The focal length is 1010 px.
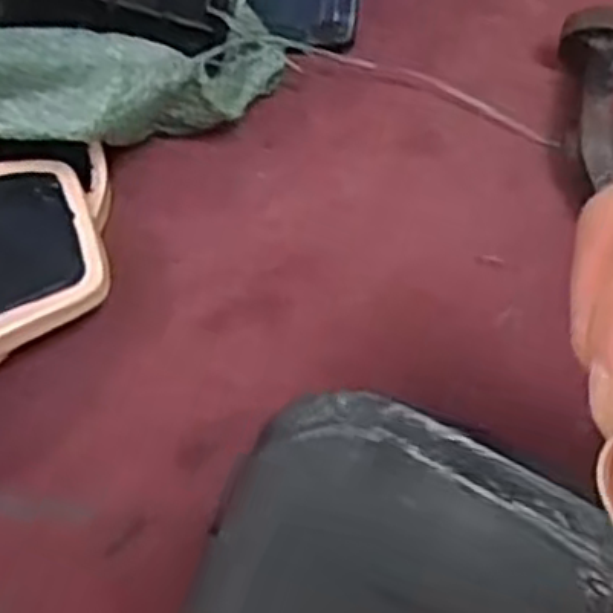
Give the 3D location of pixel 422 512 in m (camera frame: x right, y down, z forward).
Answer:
(0.026, 0.046, 0.222)

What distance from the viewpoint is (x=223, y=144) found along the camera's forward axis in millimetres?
472

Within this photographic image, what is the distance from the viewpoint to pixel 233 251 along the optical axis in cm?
44.2

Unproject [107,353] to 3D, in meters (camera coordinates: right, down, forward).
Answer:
(-0.080, 0.020, 0.418)

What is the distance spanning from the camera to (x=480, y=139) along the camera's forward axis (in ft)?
1.509

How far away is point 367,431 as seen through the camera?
0.758 feet

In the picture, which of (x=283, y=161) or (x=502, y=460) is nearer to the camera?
(x=502, y=460)

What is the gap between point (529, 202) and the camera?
446mm

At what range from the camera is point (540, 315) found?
420 mm

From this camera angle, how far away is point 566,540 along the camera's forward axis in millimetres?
202

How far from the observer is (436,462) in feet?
0.719

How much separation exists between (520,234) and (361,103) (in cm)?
9.9

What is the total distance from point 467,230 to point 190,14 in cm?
15.7

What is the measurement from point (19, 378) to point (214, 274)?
90 mm

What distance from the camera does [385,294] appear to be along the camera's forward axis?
0.427 metres

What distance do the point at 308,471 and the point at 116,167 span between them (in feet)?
0.857

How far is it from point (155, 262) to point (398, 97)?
0.136m

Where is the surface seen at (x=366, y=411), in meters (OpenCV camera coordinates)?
(0.014, 0.025, 0.232)

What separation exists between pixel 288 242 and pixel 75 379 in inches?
4.19
